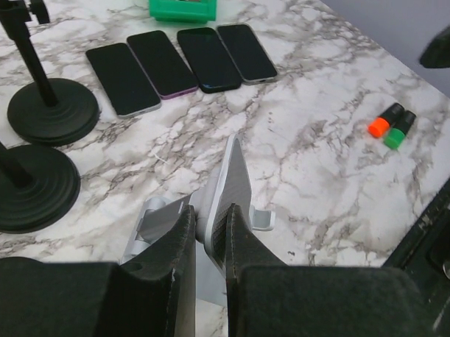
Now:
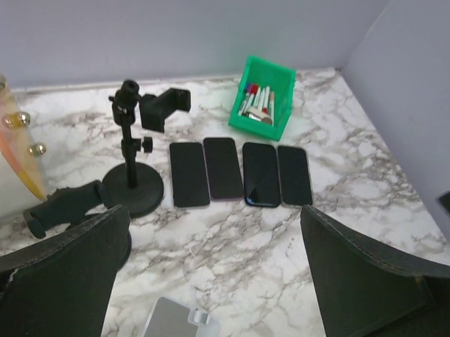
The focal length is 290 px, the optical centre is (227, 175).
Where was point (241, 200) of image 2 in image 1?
[197, 90]
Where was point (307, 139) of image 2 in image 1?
[246, 17]
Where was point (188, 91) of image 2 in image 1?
out of view
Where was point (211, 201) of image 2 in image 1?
[162, 99]
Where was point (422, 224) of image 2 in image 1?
[391, 67]
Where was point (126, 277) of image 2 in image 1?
[85, 210]
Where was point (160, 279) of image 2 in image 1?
[131, 198]
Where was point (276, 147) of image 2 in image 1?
[215, 28]
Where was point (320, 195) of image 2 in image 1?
[281, 65]
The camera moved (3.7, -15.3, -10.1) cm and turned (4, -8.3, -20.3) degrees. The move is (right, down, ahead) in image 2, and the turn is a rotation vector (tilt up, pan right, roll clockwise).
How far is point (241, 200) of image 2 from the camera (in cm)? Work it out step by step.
In image 1: (197, 90)
Lens distortion: small
Corrected for the turn = (197, 90) rotated by (-4, 8.3, 20.3) degrees = (266, 113)
Parallax in y = 113 − 200 = -87 px
Pixels from centre = 113 − 175 = -62 px
Depth = (focal length × move down − pixels from centre × move ahead) / parallax = (290 × (-15.3) − (-62) × (-10.1)) / (-87) = (-4437 − 626.2) / (-87) = -5063.2 / (-87) = 58.2 cm
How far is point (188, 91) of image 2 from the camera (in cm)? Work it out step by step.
In image 1: out of view, so can't triangulate
Depth ≈ 33.9 cm
